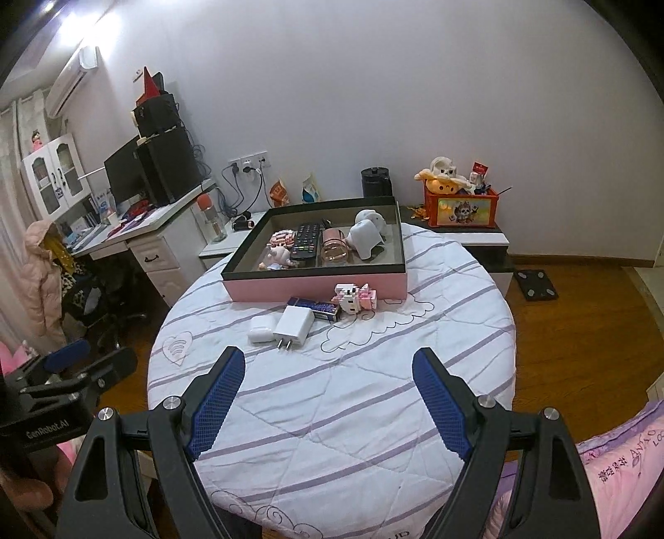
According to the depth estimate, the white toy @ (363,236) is 16 in from the camera.
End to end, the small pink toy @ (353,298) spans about 2 in.
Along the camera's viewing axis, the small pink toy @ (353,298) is 13 in out.
